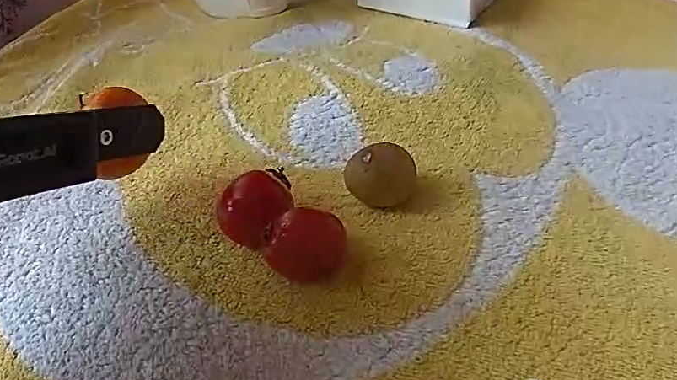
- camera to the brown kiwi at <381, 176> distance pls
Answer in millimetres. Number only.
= 198
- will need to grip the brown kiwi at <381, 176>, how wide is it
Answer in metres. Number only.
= 0.028
